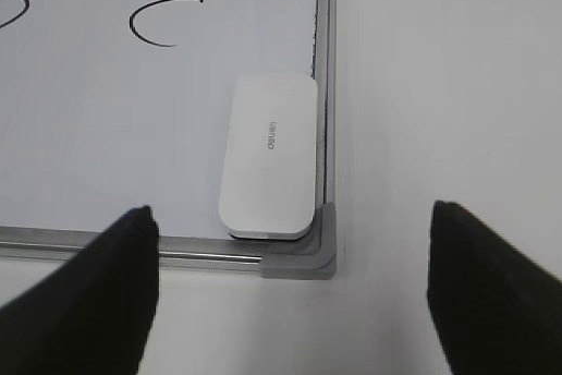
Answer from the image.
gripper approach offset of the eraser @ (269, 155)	21.6 cm
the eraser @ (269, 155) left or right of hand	left
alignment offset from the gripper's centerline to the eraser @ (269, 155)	1.2 cm to the left, 8.9 cm down
